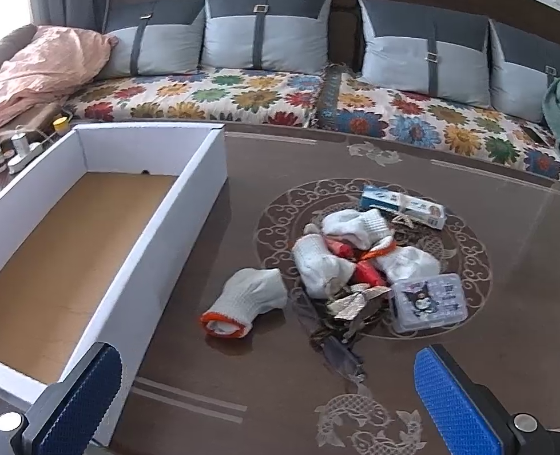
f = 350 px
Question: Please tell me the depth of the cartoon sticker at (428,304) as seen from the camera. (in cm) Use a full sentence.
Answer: In this image, the depth of the cartoon sticker at (428,304) is roughly 37.4 centimetres.

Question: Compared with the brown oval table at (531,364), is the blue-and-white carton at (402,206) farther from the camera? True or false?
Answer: true

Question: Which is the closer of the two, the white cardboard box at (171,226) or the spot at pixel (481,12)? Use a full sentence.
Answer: When the white cardboard box at (171,226) and the spot at pixel (481,12) are compared by distance to the camera, the closer is the white cardboard box at (171,226).

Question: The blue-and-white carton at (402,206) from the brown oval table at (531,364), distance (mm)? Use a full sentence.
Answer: The vector from the blue-and-white carton at (402,206) to the brown oval table at (531,364) has a length of 310 millimetres.

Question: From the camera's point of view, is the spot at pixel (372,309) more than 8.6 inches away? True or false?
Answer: true

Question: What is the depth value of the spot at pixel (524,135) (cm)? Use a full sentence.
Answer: The spot at pixel (524,135) is at a depth of 109.6 centimetres.

